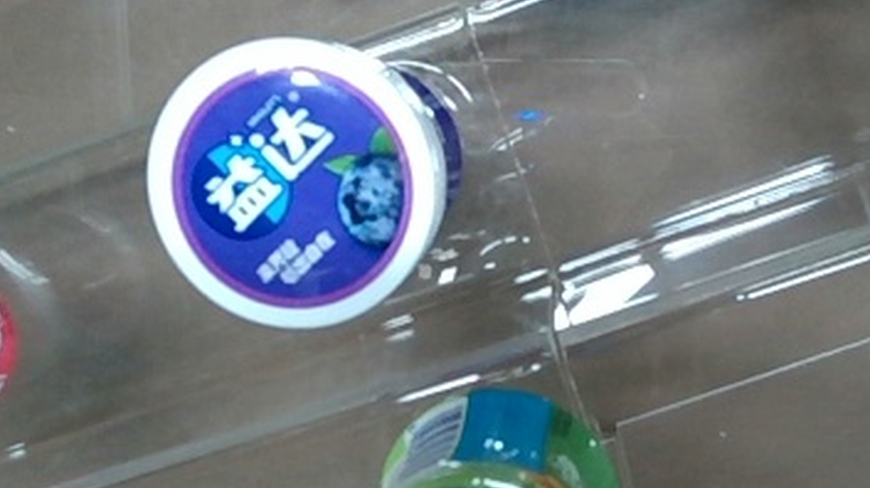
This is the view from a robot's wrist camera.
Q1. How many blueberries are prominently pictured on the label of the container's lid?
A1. There is one blueberry prominently pictured on the label.

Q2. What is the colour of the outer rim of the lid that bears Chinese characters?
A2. White

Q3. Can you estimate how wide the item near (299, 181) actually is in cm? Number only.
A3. 5.6

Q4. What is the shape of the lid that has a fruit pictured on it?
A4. Round

